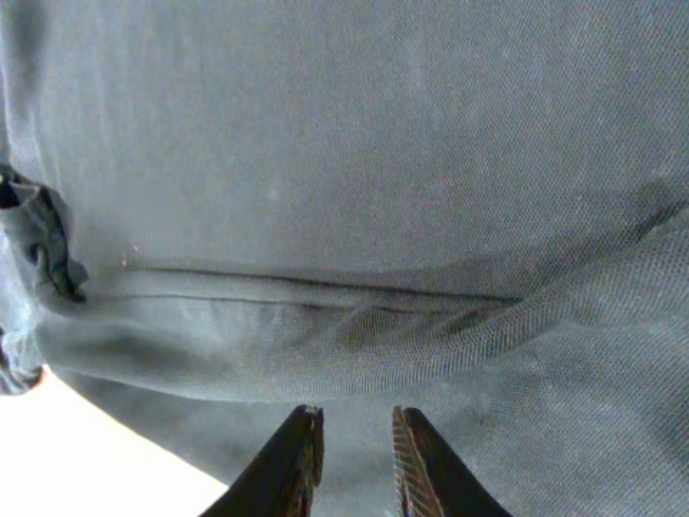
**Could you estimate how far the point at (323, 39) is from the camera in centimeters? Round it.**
About 16 centimetres

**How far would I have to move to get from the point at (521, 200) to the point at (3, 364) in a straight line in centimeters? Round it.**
About 48 centimetres

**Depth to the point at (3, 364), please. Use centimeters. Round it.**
About 43 centimetres

